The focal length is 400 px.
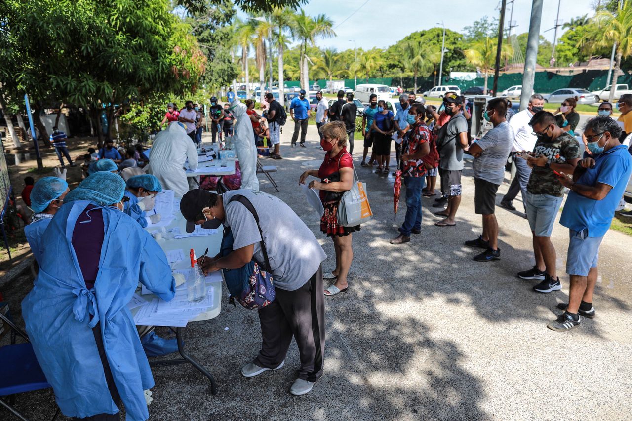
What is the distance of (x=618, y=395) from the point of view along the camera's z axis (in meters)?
2.77

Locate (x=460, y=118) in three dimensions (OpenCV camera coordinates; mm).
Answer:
(1970, -1255, 5473)

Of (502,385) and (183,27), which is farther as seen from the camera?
(183,27)

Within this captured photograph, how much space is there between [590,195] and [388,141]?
5.85m

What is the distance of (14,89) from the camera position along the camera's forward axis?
629cm

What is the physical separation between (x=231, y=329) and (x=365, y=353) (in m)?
1.20

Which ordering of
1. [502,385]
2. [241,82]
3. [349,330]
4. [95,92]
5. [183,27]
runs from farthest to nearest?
[241,82], [183,27], [95,92], [349,330], [502,385]

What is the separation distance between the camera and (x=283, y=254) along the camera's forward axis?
2.47 meters

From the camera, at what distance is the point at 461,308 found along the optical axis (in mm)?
3869

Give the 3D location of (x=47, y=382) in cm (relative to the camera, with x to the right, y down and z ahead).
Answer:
(-152, 98, 229)

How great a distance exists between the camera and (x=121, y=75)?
6531mm

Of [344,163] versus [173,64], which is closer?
[344,163]

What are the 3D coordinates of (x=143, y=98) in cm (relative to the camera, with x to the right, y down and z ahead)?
(-362, -235, 845)

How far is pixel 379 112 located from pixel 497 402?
7.10 m

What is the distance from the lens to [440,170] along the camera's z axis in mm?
6391

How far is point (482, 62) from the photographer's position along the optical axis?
35594 mm

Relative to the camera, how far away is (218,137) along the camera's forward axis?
45.1 ft

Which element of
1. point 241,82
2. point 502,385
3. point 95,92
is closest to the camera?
point 502,385

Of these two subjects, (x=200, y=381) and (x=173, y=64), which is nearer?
(x=200, y=381)

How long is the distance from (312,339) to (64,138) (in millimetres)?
10663

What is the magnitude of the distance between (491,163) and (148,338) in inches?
156

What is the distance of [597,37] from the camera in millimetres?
27062

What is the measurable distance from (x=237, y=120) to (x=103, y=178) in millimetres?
4262
